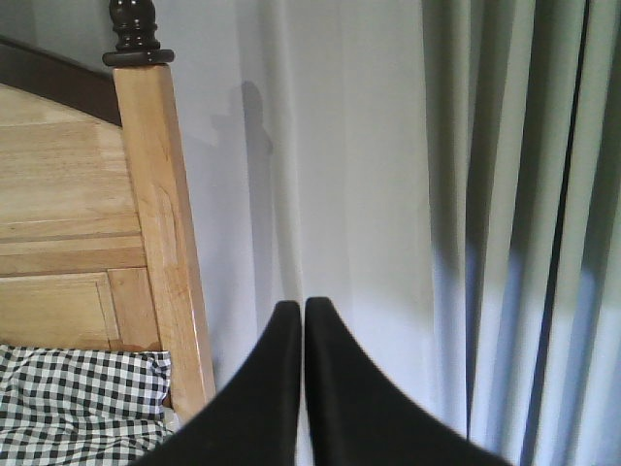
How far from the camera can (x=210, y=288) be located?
87.5 cm

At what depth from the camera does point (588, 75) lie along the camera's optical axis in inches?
32.12

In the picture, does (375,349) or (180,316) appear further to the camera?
(375,349)

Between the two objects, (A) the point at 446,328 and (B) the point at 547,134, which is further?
(A) the point at 446,328

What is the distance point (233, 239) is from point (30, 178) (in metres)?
0.333

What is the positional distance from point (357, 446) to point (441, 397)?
3.499 ft

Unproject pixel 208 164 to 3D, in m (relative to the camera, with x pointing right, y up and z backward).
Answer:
(-0.162, 0.085, -0.840)

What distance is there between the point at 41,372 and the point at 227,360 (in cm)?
30.2

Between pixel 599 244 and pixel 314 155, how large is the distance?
0.615 m

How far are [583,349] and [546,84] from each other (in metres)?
0.564

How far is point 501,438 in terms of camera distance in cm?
110.3

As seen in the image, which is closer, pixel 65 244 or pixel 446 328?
pixel 65 244

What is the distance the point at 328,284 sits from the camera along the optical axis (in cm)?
83.0

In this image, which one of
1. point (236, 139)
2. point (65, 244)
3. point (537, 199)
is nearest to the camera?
point (65, 244)

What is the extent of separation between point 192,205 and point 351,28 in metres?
0.398

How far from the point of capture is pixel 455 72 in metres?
0.818

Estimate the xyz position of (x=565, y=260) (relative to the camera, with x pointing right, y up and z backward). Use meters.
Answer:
(0.498, -0.089, -0.916)

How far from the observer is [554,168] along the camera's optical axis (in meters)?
0.874

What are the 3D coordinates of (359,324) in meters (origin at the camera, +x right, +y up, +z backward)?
(0.105, -0.201, -0.868)

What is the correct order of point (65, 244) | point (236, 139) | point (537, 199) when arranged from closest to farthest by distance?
point (65, 244), point (236, 139), point (537, 199)

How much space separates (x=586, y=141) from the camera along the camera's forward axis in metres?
0.849

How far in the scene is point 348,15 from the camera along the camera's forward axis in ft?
2.466

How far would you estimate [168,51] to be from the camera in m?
0.675
